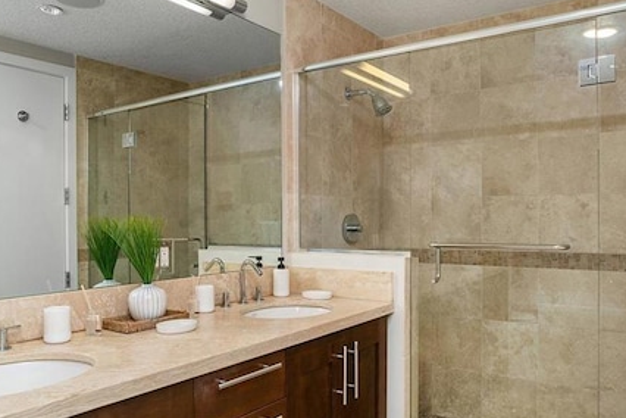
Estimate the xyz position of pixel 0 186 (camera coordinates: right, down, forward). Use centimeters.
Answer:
(-95, -7, 159)

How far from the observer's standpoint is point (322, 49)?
117 inches

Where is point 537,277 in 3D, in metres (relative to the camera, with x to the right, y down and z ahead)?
(1.22, 0.37, 2.82)

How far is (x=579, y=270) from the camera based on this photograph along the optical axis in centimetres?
269

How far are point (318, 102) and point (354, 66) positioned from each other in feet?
0.87

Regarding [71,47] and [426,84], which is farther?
[426,84]

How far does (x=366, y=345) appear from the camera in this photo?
2105 mm

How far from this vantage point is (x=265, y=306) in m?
2.27

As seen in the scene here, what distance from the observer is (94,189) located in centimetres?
181

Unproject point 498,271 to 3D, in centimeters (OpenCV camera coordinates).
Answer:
(104, 35, 291)

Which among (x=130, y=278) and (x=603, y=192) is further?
(x=603, y=192)

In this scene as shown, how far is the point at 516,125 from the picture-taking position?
289 centimetres

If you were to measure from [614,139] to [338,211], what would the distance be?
1455mm

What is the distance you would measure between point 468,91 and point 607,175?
84cm

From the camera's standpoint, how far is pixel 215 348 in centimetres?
147

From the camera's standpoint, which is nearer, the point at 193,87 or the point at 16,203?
the point at 16,203

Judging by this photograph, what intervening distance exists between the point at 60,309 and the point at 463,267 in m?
2.08

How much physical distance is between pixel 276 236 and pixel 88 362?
1342mm

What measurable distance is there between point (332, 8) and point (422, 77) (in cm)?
66

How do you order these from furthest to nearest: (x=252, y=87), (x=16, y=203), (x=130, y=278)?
(x=252, y=87) > (x=130, y=278) > (x=16, y=203)

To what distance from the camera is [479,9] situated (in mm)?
3064

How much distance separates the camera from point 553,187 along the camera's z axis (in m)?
2.79

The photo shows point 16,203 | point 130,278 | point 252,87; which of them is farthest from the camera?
point 252,87
